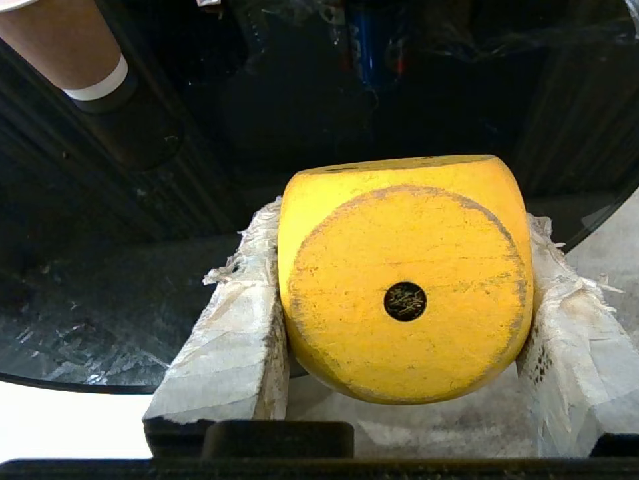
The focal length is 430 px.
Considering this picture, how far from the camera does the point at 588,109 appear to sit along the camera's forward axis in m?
0.302

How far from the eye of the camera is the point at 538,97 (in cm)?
31.3

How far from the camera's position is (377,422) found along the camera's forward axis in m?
0.609

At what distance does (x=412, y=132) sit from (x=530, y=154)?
3.41 inches

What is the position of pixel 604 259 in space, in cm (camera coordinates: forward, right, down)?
(64.7, 45.9, 3.2)

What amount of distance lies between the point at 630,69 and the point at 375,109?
0.201m

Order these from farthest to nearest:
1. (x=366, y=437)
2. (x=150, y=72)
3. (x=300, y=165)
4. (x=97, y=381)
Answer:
(x=366, y=437), (x=150, y=72), (x=300, y=165), (x=97, y=381)

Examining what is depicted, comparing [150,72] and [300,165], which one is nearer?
[300,165]

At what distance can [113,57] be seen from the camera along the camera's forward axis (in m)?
0.369

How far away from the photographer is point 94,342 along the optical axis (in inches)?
11.31

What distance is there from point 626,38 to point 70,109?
1.516ft

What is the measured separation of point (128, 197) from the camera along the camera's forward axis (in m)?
0.333

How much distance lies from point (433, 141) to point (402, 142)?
0.023m

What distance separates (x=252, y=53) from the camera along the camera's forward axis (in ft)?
1.231

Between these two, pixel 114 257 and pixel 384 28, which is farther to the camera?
pixel 384 28

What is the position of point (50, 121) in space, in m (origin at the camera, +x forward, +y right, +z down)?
(0.378, -0.222, -0.098)

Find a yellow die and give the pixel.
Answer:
[403,293]

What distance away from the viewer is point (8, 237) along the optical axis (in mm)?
334

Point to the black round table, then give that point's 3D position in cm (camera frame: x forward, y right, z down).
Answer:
(253,121), at (34.4, -5.1, -9.3)
